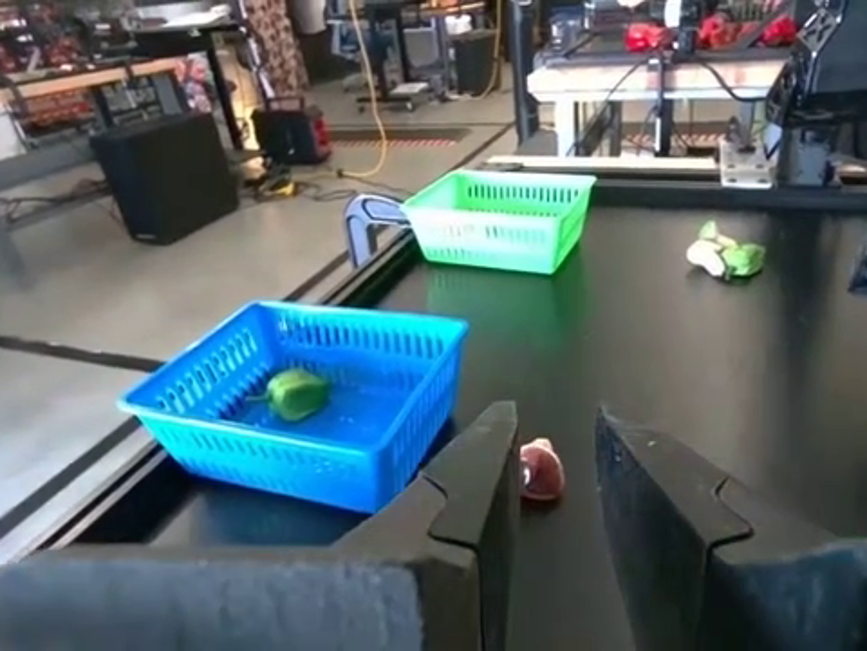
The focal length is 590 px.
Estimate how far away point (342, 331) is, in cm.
36.5
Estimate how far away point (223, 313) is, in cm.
243.1
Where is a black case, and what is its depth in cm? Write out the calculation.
Pixel: (172, 178)
Edges: (146, 120), (193, 229)
Size in the image = sqrt((193 - 146)^2 + (229 - 120)^2) = 119 px
Real size ≈ 60.1 cm
Distance from the camera = focal length * real size / size in the image = 590 * 60.1 / 119 = 298.0 cm
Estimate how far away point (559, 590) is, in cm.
24.6
